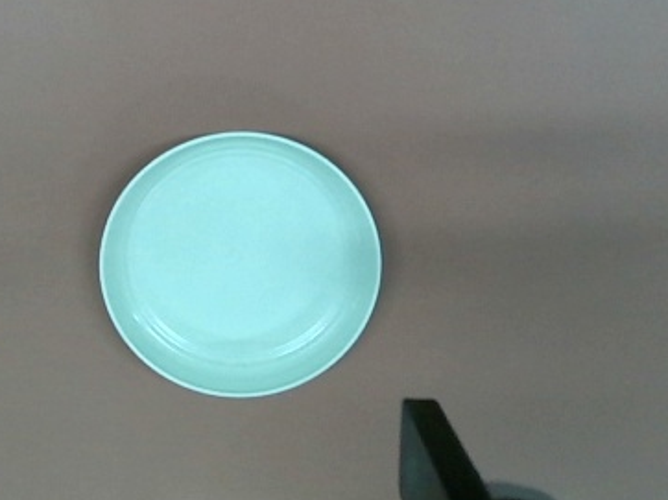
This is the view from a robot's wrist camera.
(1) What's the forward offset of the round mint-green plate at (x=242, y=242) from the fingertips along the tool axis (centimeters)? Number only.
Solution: 35.3
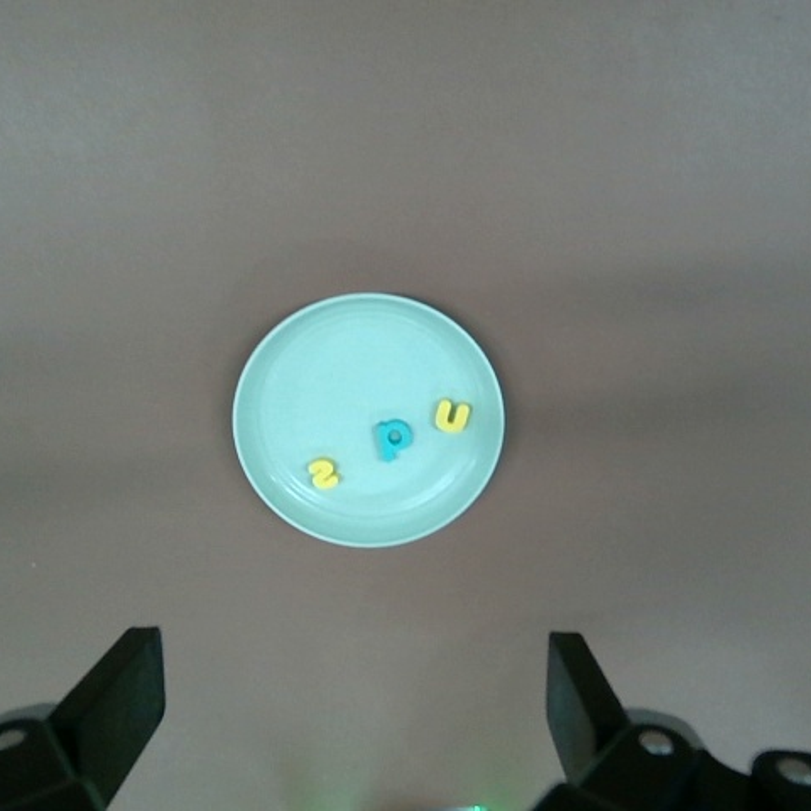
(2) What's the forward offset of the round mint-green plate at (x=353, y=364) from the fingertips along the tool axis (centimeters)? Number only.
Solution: 32.8
